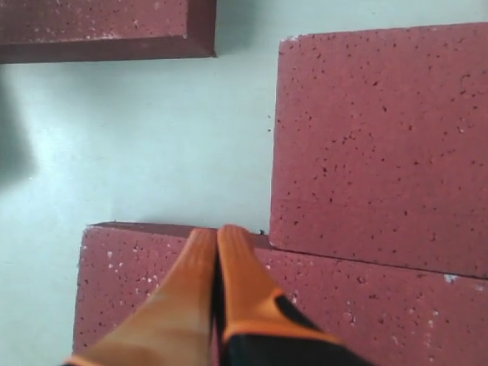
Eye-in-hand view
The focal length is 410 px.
Teleop check — nudging the hand 20 centimeters forward, would it still be short of the brick @ column 380, row 179?
=> no
What lateral correction lines the TCP up with the brick @ column 380, row 179? Measure in cm. Reply in plain English.
=> The lateral shift required before the jaws line up with the brick @ column 380, row 179 is 8.1 centimeters to the right.
